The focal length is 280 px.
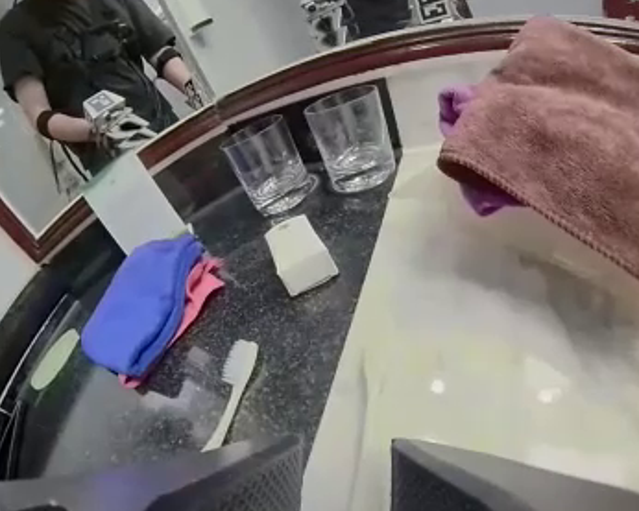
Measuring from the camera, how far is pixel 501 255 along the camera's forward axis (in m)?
0.169

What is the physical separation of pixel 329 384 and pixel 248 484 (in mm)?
96

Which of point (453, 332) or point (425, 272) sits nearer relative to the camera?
point (453, 332)

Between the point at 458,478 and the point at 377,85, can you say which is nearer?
the point at 458,478

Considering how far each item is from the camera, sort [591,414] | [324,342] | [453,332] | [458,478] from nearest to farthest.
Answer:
[458,478] < [591,414] < [453,332] < [324,342]

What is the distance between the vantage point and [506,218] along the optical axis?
0.189 meters

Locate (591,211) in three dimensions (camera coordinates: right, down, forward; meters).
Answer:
(0.119, -0.024, 0.090)

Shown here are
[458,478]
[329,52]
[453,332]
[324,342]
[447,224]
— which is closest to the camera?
[458,478]

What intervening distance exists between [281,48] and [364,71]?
963mm

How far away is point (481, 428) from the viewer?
0.101 metres

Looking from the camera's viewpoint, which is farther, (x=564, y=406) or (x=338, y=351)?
(x=338, y=351)

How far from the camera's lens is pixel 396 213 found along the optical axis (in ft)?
0.810

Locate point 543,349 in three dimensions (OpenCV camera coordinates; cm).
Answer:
(11.9, 4.7, 11.4)

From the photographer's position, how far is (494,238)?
182mm

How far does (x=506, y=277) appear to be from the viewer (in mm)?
155

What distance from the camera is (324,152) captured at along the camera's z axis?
0.291 meters

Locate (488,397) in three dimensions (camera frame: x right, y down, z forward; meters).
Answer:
(0.083, 0.069, 0.110)

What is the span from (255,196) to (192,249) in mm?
101

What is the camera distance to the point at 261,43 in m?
0.887

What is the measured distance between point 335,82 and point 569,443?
0.374m

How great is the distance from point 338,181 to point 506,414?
26.7 cm

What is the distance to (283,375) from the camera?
0.168 metres

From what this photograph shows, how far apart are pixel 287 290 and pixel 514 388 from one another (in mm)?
174
